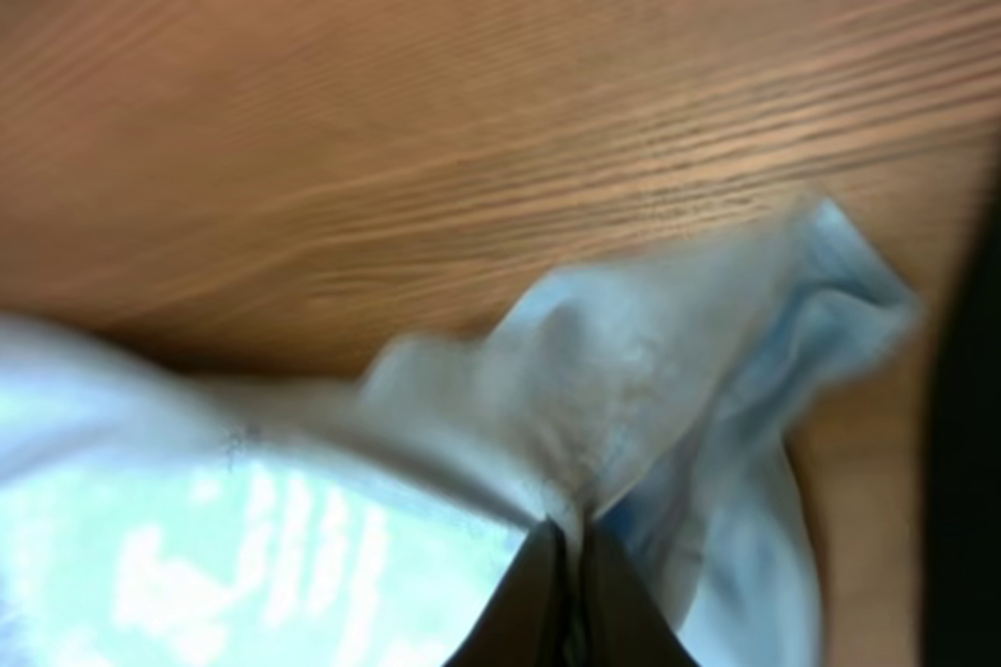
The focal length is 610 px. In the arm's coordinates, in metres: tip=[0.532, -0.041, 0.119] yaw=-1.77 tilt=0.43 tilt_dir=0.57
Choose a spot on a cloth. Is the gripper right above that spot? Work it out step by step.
Cloth: at (642, 368)
Spot straight below the gripper: (678, 401)
Offset right in the picture ≈ -0.012 m
Offset up in the picture ≈ 0.011 m
Picture right, in the arm's axes = (cos(yaw), sin(yaw)) = (cos(-1.77), sin(-1.77)) = (-0.198, -0.980)
Picture up, in the arm's axes = (-sin(yaw), cos(yaw)) = (0.980, -0.198)
Move = offset right × picture right + offset up × picture up = -0.012 × (-0.198, -0.980) + 0.011 × (0.980, -0.198) = (0.013, 0.010) m
Goal = tip + move = (0.532, -0.041) + (0.013, 0.010) = (0.545, -0.031) m
Length of the move = √(0.013² + 0.010²) = 0.016 m
Lined up (within 0.02 m)? 0.016 < 0.02, so yes
